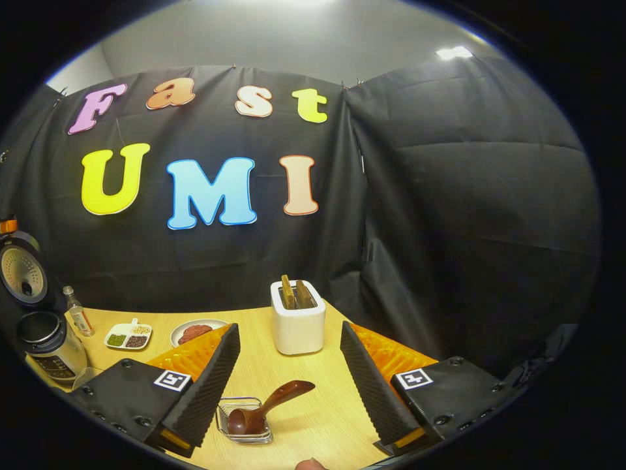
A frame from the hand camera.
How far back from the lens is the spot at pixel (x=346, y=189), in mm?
1019 mm
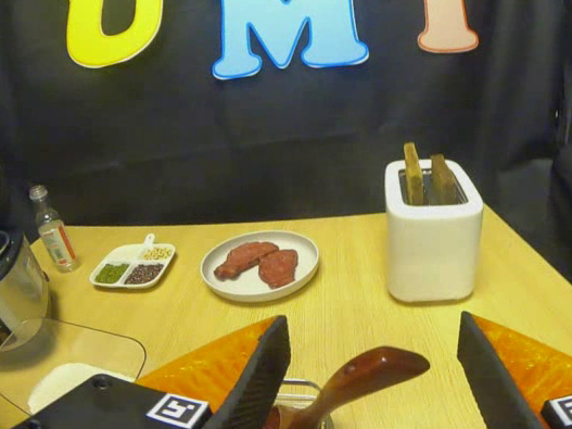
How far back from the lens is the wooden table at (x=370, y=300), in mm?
465 mm
